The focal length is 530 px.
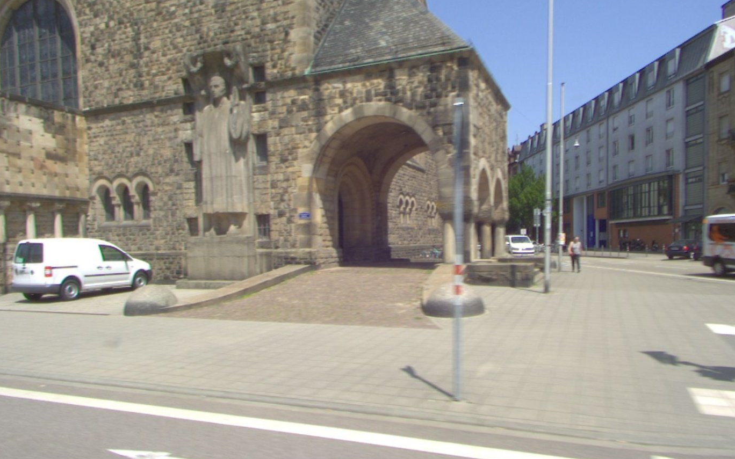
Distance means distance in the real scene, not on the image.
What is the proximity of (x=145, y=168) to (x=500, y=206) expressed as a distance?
1402cm

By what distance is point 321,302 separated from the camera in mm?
12918

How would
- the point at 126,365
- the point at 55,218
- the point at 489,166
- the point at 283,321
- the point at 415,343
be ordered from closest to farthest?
1. the point at 126,365
2. the point at 415,343
3. the point at 283,321
4. the point at 489,166
5. the point at 55,218

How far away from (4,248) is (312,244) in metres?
10.9

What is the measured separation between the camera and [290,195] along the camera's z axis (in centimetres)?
1815

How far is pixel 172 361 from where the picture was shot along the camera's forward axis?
7.46 m

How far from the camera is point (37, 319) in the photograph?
11.9m

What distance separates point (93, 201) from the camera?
72.1 ft

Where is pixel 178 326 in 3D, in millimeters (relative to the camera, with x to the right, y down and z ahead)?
(-3754, 1852, 10469)

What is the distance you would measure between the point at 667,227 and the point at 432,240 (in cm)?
2904

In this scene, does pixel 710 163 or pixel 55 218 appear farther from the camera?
pixel 710 163

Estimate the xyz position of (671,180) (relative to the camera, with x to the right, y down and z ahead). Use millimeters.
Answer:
(29283, -4545, 50572)

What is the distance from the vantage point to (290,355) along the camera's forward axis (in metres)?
7.55

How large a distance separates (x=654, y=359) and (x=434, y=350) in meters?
2.95

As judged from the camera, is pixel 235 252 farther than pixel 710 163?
No

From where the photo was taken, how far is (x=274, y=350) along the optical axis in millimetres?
7959

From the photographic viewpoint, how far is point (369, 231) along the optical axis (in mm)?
22389

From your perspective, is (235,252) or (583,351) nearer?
(583,351)

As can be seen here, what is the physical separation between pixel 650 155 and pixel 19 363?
5865 centimetres

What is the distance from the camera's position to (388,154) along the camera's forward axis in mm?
22448

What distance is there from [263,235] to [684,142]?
4541 cm

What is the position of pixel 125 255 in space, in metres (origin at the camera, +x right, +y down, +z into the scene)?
(-8.10, 0.84, 17.79)

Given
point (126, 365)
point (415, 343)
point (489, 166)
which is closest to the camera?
point (126, 365)
